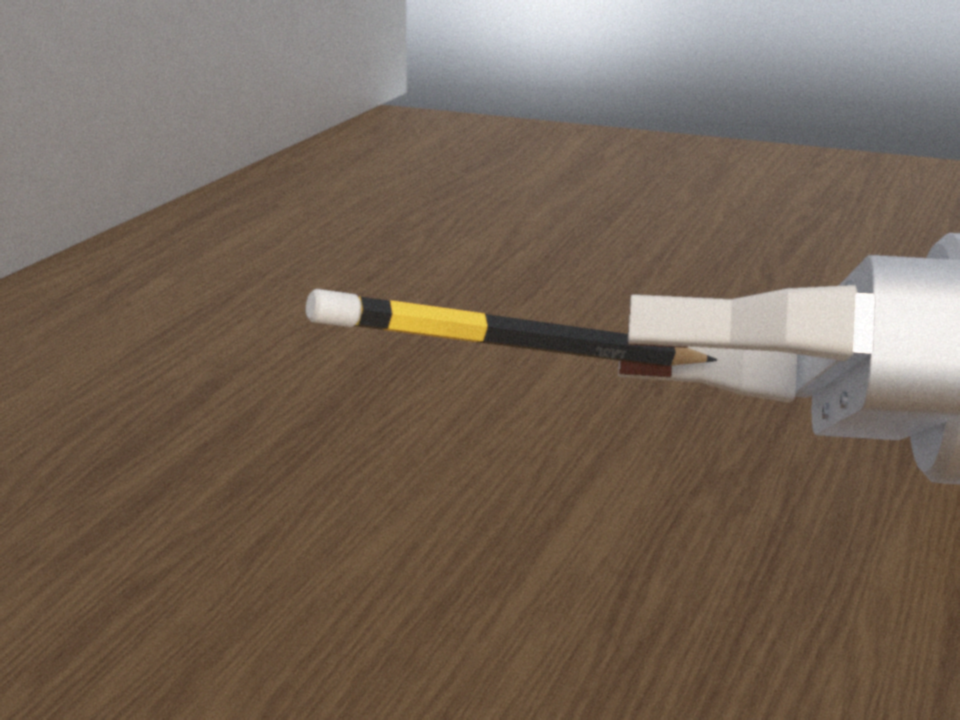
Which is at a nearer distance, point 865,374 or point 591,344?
point 865,374

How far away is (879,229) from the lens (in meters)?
4.111

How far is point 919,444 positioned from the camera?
1.716 ft

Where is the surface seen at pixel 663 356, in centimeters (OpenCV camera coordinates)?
(5.5, -0.1, 54.0)

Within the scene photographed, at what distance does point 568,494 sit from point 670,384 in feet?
1.666

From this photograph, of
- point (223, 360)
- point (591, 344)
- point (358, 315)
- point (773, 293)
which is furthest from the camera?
point (223, 360)

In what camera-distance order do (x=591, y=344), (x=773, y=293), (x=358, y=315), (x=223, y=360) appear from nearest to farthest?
1. (x=773, y=293)
2. (x=358, y=315)
3. (x=591, y=344)
4. (x=223, y=360)

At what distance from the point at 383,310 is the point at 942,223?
384.2 cm

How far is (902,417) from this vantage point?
0.483m

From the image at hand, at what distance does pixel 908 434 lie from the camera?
532mm

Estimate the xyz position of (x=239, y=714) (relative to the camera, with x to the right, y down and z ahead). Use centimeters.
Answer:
(-29.1, 42.8, 215.9)

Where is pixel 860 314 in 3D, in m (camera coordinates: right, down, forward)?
(0.098, -0.012, 0.458)

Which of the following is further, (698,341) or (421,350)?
(421,350)

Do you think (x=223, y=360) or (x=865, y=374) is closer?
(x=865, y=374)

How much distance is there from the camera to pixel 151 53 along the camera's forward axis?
4.075m

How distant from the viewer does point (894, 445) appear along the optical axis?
2949 millimetres

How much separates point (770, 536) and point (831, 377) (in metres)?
2.153

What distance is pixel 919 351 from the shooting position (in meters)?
0.461

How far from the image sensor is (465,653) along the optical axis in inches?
90.60

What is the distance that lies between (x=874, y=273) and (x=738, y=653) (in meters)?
1.903

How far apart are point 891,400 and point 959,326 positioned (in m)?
0.026

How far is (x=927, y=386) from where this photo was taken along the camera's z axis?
462 millimetres

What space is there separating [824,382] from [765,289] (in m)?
3.206
